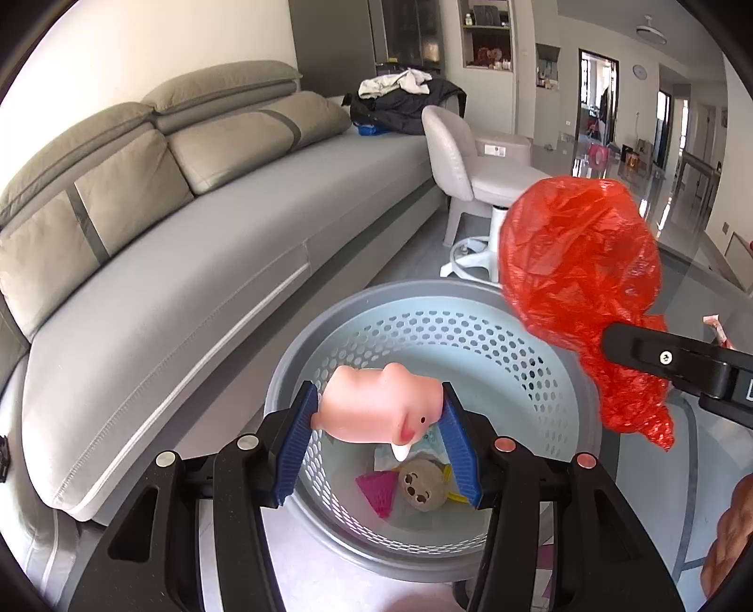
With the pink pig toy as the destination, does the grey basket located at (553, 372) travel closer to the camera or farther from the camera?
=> closer
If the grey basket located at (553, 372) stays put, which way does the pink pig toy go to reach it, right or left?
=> right
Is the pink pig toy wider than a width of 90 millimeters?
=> no
